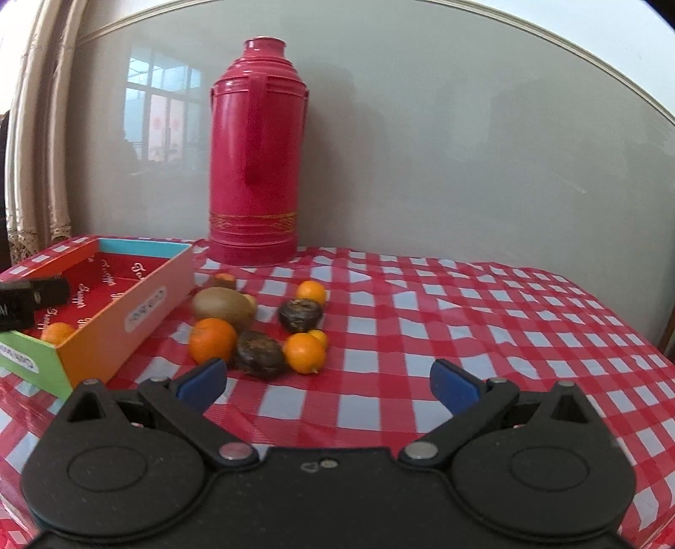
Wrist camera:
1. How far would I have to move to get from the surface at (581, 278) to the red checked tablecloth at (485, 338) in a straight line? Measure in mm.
approximately 513 mm
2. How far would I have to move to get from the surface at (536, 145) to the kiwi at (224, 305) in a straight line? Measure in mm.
approximately 636 mm
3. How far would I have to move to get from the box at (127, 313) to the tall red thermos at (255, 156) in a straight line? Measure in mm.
approximately 258 mm
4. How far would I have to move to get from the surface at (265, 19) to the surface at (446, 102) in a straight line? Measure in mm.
approximately 391 mm
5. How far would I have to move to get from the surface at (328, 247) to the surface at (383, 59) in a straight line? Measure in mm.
approximately 383 mm
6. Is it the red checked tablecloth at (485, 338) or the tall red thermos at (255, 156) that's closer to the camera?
the red checked tablecloth
